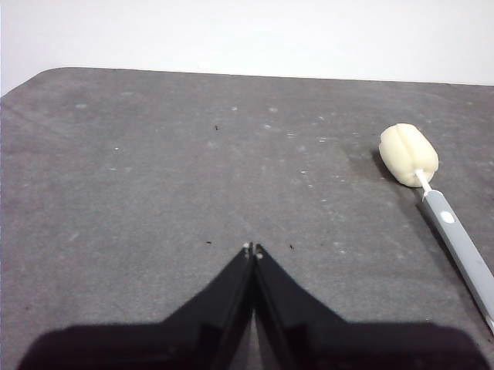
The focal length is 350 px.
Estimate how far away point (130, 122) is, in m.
0.50
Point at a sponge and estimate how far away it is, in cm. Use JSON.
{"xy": [405, 150], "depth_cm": 39.1}
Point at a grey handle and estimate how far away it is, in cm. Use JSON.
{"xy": [477, 275], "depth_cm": 27.3}
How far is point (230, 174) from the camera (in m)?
0.40
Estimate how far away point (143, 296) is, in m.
0.25
